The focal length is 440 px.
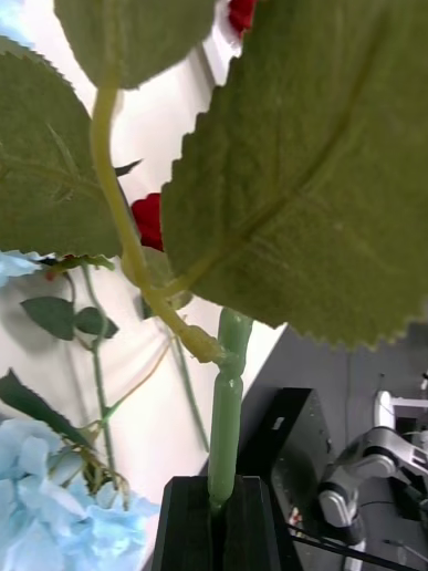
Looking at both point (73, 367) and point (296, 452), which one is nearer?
point (73, 367)

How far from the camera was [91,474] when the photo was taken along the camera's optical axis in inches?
12.58

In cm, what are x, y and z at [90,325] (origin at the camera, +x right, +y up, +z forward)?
(-11.4, -3.7, 40.3)

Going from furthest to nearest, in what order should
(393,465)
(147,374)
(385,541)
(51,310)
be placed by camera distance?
1. (385,541)
2. (393,465)
3. (147,374)
4. (51,310)

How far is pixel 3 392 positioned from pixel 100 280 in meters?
0.145

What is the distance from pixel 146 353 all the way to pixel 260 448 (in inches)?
62.25

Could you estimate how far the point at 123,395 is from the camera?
0.438 m

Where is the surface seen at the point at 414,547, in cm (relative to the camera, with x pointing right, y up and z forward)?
(172.9, -226.3, 375.6)

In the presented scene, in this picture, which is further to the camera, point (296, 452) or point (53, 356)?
point (296, 452)

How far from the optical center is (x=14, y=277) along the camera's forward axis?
35.5cm

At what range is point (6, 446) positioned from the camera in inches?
11.51

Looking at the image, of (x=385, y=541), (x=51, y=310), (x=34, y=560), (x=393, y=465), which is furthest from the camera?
(x=385, y=541)

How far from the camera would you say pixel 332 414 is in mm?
2770

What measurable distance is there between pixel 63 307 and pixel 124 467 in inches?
7.02

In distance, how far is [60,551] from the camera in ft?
0.948

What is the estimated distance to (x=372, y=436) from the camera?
180.2cm

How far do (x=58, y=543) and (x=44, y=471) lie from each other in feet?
0.165

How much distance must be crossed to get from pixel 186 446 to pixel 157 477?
54 millimetres

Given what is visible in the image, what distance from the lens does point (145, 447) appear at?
0.456m

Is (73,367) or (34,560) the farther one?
(73,367)

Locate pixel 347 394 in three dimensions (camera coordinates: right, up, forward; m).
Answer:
(0.931, -0.758, 3.026)

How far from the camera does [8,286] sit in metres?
0.349

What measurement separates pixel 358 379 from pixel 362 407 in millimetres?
218
